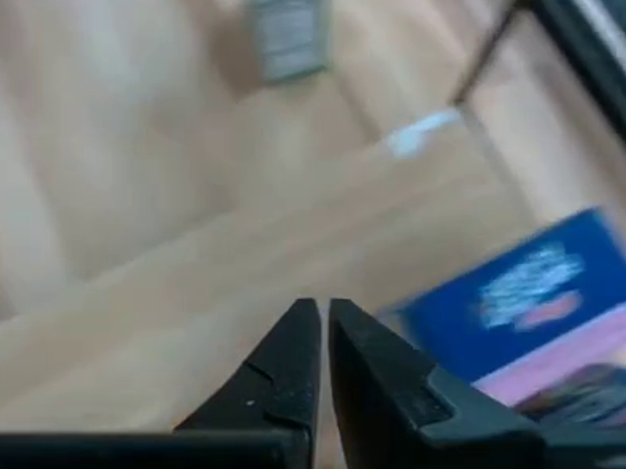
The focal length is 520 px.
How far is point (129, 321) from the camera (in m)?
0.294
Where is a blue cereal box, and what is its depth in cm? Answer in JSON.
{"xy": [531, 318], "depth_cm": 15.7}
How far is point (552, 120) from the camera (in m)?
0.338
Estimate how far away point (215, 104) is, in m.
0.361
